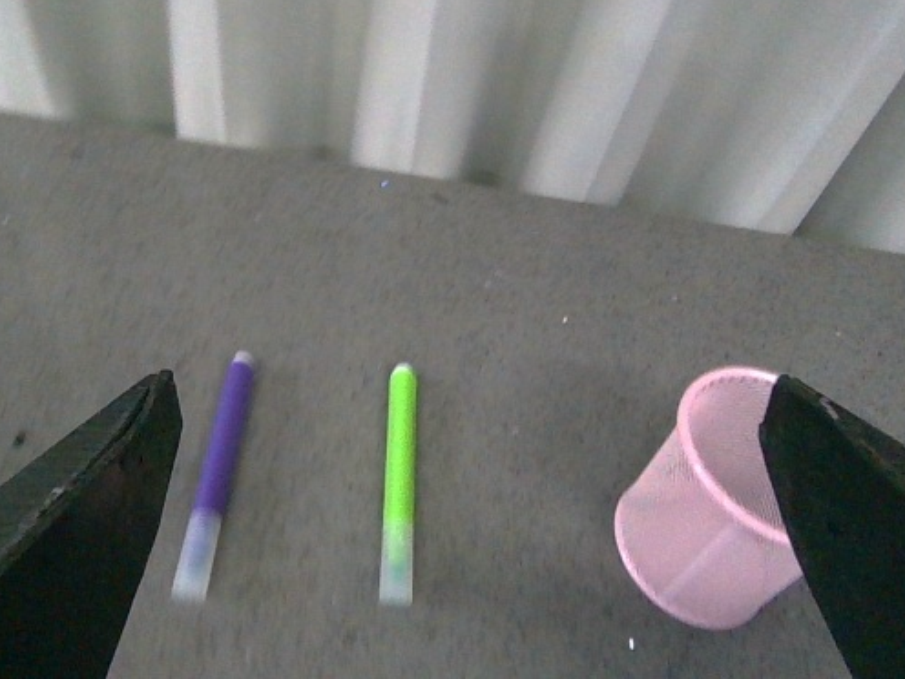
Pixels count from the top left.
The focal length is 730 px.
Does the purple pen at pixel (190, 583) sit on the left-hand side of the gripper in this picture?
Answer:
yes
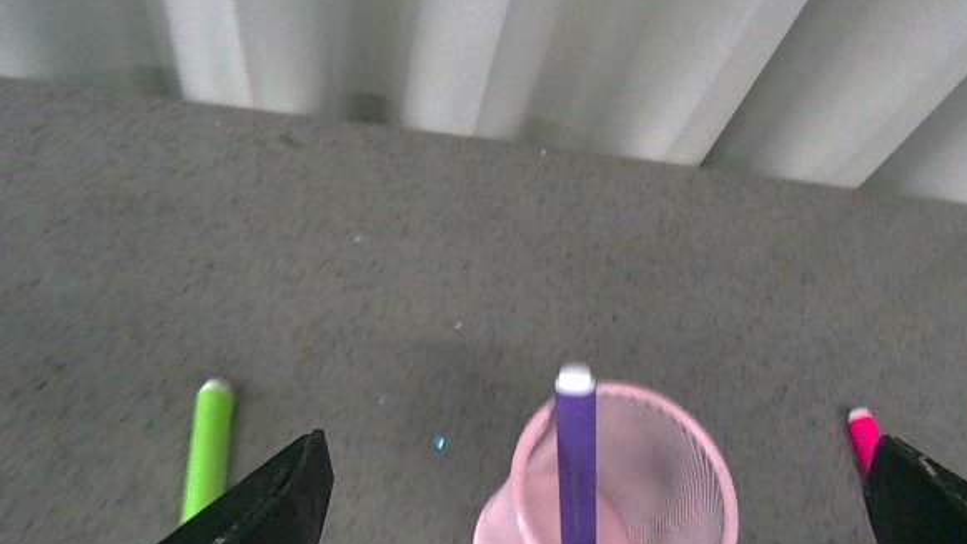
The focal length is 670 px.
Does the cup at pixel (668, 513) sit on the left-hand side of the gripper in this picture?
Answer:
no
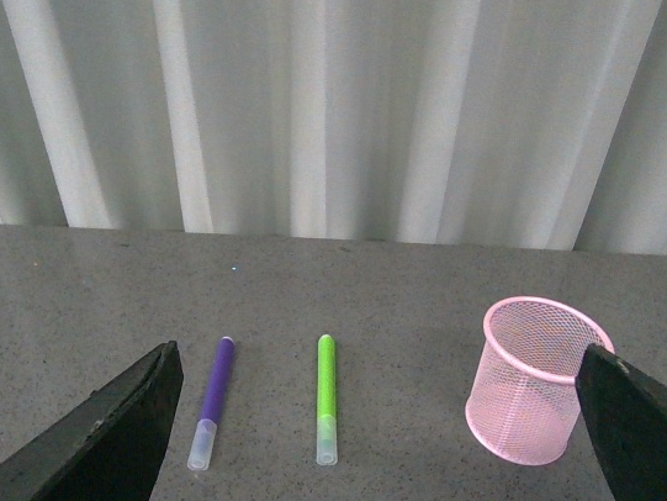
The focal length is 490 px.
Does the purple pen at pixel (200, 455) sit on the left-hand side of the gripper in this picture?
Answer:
yes
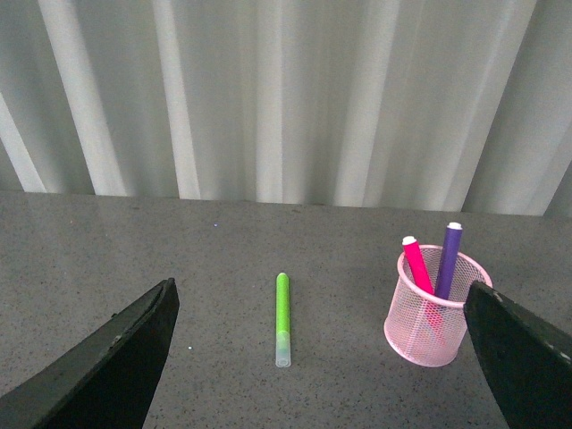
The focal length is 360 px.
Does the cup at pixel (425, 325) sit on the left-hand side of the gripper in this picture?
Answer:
no
